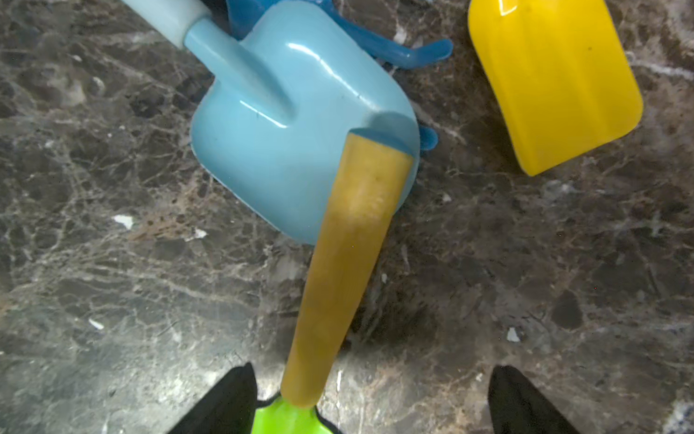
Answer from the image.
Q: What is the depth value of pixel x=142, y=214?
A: 13.8 cm.
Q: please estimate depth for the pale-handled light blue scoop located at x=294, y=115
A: 13.2 cm.
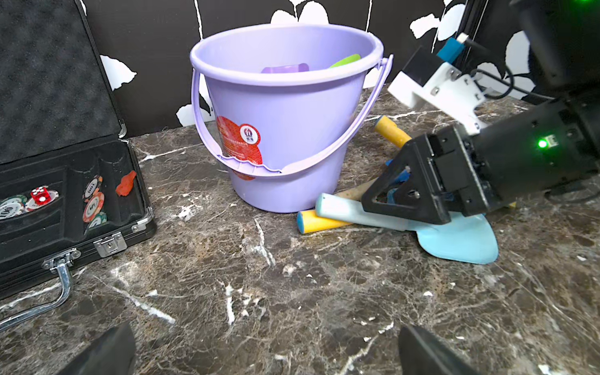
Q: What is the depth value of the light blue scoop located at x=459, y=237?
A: 33.5 cm.
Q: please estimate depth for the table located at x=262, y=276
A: 29.0 cm.
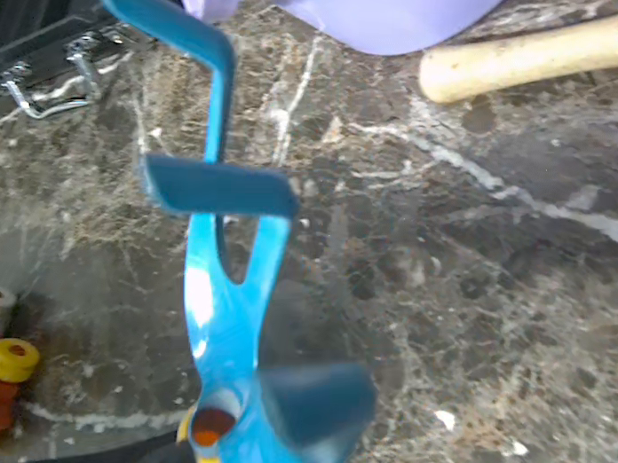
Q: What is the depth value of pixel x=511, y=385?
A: 21.1 cm.
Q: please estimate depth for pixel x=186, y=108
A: 40.4 cm.
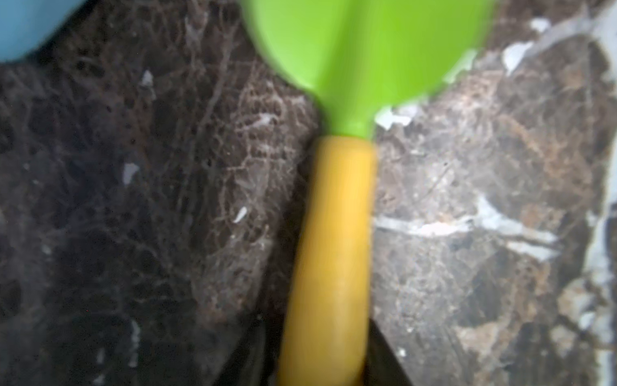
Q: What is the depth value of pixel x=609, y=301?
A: 9.5 cm.
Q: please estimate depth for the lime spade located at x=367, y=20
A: 7.5 cm.
